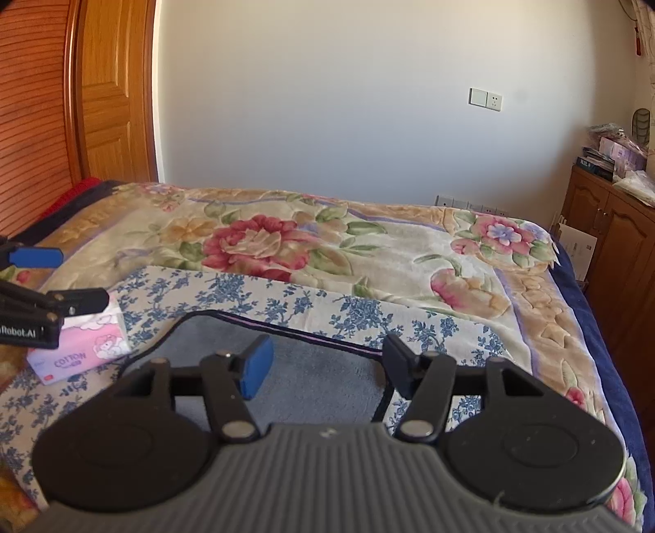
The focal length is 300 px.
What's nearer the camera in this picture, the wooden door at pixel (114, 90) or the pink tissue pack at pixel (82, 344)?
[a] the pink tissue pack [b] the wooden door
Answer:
a
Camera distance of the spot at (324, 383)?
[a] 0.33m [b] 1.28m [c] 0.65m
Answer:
a
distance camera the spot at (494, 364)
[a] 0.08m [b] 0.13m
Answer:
a
